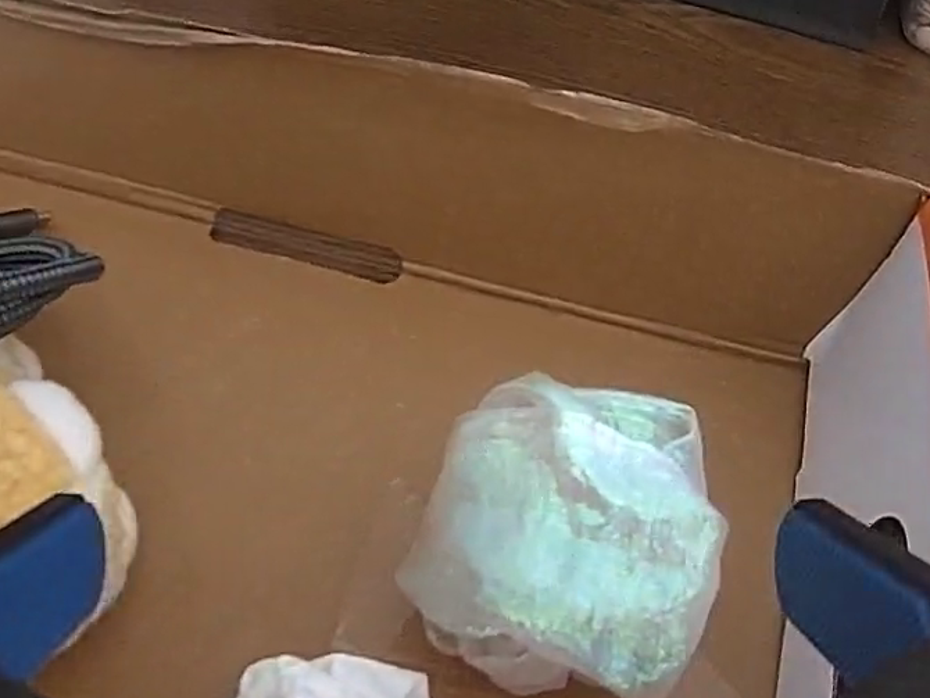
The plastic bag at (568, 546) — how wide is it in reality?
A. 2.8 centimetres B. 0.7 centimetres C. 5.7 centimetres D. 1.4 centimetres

C

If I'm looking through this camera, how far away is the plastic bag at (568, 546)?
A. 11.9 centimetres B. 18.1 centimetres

B

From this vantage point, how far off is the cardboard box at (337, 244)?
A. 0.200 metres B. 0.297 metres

B

